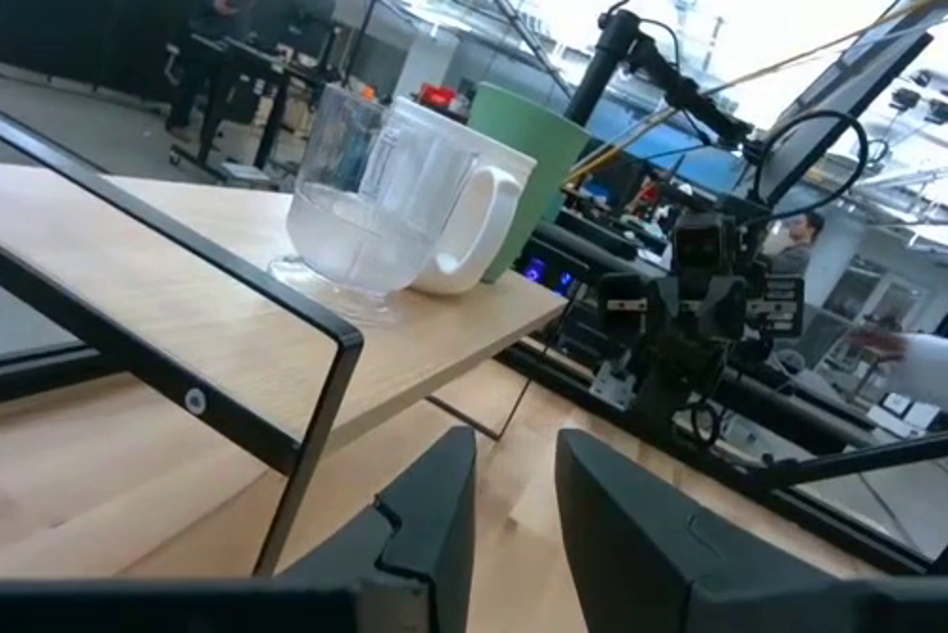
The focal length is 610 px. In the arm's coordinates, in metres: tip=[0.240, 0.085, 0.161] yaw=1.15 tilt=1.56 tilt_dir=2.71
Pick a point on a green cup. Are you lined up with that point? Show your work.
Green cup: pixel (508, 119)
Where the gripper would land if lowered straight down: below the picture
Gap right in the picture ≈ -0.004 m
Gap up in the picture ≈ 0.327 m
Picture right, in the arm's axes = (cos(yaw), sin(yaw)) = (cos(1.15), sin(1.15)) = (0.408, 0.913)
Picture up, in the arm's axes = (-sin(yaw), cos(yaw)) = (-0.913, 0.408)
Move = gap right * picture right + gap up * picture up = -0.004 * (0.408, 0.913) + 0.327 * (-0.913, 0.408) = (-0.300, 0.130) m
Goal = tip + move = (0.240, 0.085) + (-0.300, 0.130) = (-0.060, 0.215) m
Length of the move = sqrt((-0.300)^2 + 0.130^2) = 0.327 m
Lined up (within 0.02 m)? 0.327 >= 0.02, so no
